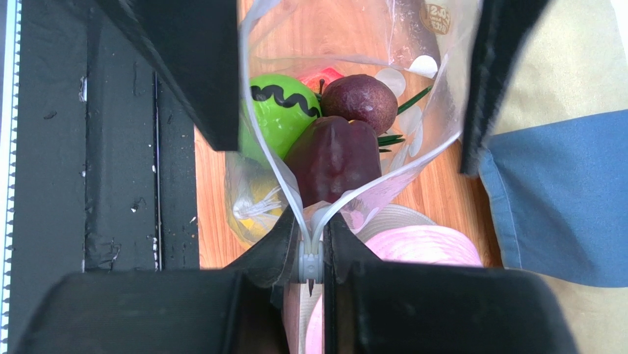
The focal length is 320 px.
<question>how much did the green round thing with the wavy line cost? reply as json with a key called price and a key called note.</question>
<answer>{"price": null, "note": "can't tell the price from the photo"}</answer>
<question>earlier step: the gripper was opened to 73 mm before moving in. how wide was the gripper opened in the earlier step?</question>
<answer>73 mm</answer>
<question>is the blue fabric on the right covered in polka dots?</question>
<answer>no, it's plain blue</answer>
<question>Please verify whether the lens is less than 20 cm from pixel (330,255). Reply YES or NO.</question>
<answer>YES</answer>
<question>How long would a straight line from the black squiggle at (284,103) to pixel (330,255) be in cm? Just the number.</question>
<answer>14.2</answer>
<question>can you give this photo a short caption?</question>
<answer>a black gripper holds the edge of a clear plastic bag with colorful produce-like items inside.</answer>
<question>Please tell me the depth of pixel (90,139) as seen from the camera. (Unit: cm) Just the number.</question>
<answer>30.8</answer>
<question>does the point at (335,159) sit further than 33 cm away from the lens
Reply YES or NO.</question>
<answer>NO</answer>
